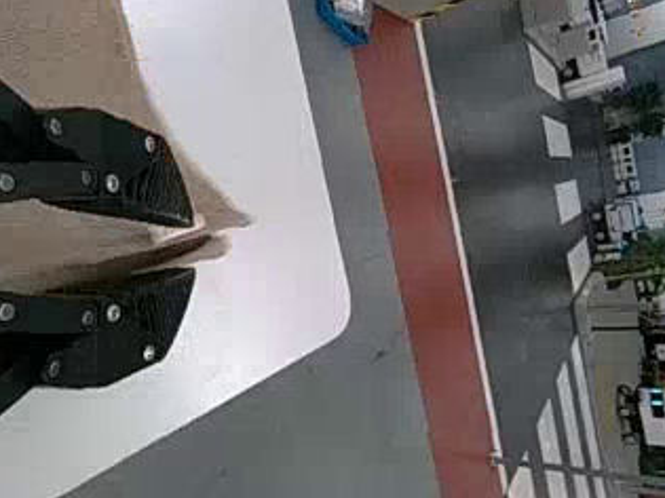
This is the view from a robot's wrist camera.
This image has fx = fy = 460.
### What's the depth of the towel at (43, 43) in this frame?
About 1.0 ft from the camera.

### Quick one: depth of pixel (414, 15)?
Its depth is about 8.9 ft.

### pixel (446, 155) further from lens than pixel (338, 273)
yes

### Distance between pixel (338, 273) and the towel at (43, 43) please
The distance is about 1.1 ft.

